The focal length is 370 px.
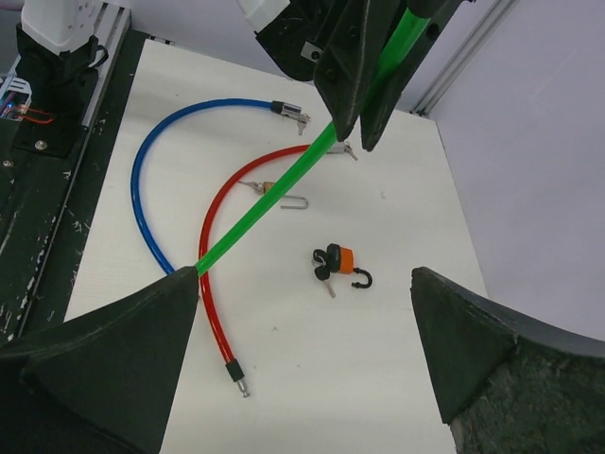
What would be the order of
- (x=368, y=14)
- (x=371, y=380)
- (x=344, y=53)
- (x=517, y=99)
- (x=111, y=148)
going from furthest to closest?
(x=517, y=99)
(x=111, y=148)
(x=371, y=380)
(x=344, y=53)
(x=368, y=14)

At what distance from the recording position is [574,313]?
0.560 m

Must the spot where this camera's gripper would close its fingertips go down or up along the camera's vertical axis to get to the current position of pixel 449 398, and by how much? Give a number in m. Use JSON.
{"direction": "down", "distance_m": 0.032}

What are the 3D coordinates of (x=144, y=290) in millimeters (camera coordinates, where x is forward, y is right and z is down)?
(115, -51, 19)

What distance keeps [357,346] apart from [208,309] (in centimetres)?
23.1

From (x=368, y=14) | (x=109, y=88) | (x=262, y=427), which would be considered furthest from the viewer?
(x=109, y=88)

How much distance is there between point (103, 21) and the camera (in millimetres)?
712

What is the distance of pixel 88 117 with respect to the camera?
0.592 meters

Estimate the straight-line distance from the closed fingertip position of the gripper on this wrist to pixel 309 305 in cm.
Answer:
43.1

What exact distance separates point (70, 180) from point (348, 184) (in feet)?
1.536

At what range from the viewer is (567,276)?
577mm

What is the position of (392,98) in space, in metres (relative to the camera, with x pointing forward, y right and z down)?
(0.208, 0.049, -0.075)

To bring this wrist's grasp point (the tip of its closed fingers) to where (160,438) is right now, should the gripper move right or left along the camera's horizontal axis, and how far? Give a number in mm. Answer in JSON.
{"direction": "left", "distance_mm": 44}

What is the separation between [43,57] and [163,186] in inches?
8.67

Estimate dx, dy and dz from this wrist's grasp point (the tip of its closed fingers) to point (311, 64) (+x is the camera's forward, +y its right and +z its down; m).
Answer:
(0.187, 0.006, -0.170)

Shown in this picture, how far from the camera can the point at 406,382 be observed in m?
0.564

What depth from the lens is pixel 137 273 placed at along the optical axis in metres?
0.501

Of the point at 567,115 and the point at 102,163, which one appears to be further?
the point at 567,115

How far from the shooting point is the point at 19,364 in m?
0.058

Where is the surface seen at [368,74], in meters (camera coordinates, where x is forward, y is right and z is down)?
(0.200, 0.034, -0.085)

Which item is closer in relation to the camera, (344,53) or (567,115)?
(344,53)

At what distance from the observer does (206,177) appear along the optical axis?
61.8 cm

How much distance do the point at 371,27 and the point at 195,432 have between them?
45.2cm

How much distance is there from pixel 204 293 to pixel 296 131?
39.1cm

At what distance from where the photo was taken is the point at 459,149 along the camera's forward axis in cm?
85.0

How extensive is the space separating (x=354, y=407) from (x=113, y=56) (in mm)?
728

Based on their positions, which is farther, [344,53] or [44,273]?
[44,273]
